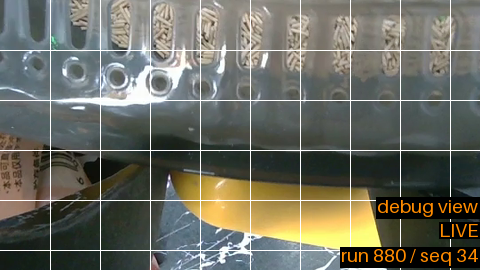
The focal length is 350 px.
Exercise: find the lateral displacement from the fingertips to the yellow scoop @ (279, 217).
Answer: 0.4 centimeters right
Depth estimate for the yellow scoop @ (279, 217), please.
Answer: about 13.5 centimeters
